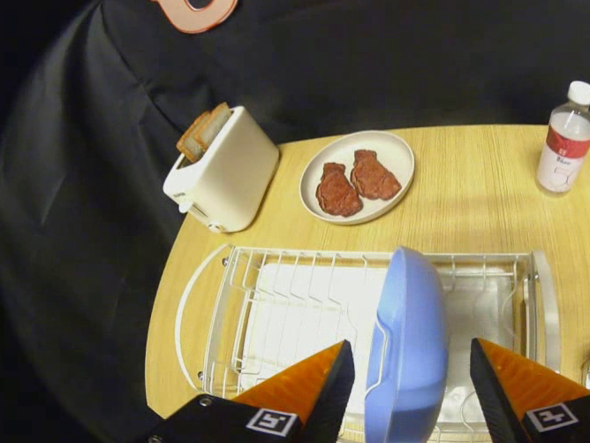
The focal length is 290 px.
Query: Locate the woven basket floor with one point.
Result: I'd need a view that shows the woven basket floor, and this one doesn't.
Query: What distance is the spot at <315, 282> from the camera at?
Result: 386mm.
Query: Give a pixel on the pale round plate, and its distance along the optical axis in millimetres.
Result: <356, 177>, 451mm
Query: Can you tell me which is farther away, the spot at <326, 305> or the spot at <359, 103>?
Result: The spot at <359, 103> is further.
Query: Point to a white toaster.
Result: <222, 171>
